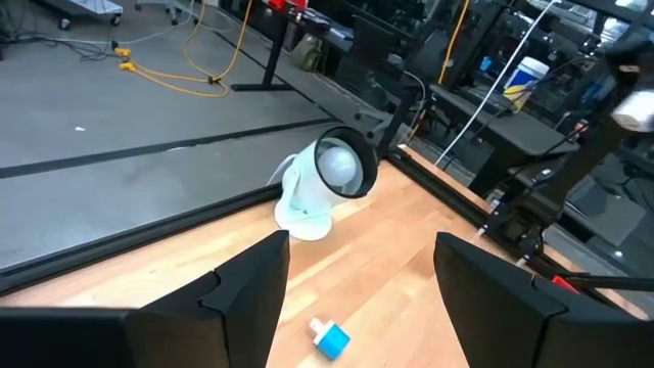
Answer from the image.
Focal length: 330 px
Question: Quick one: lateral offset from the jaws to the small blue-and-white plug block?
Answer: Left 0.8 cm

Question: 40 cm forward along the gripper axis — would that still leave it short of the small blue-and-white plug block?
Options: Yes | No
Answer: No

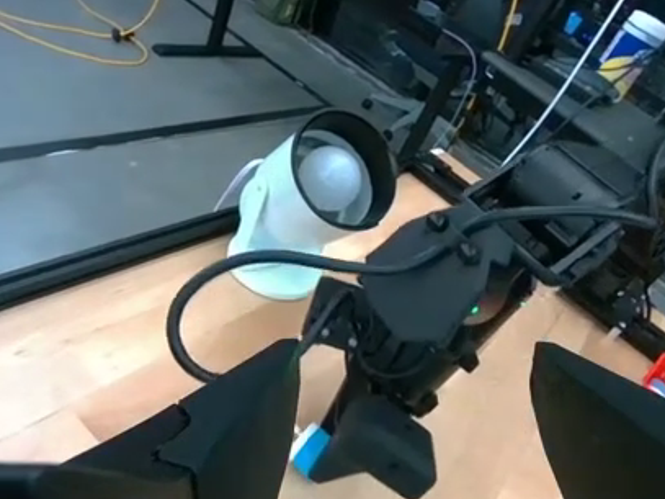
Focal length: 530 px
Question: Quick one: lateral offset from the jaws to the small blue-and-white plug block?
Options: right 4.9 cm | left 4.9 cm
Answer: left 4.9 cm

Question: 60 cm forward along the gripper axis — would that still leave it short of the small blue-and-white plug block?
Options: Yes | No
Answer: No

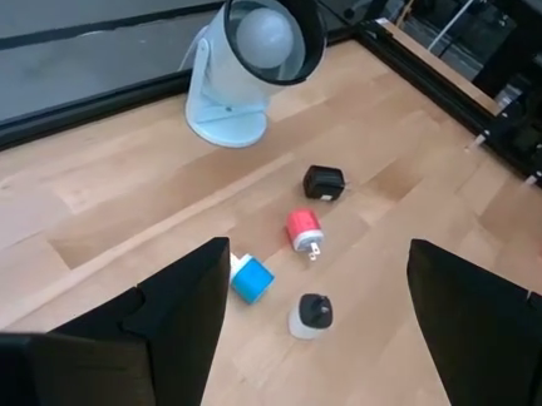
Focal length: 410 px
Question: 56 cm forward along the gripper axis — would that still leave it short of the red charger?
Options: Yes | No
Answer: No

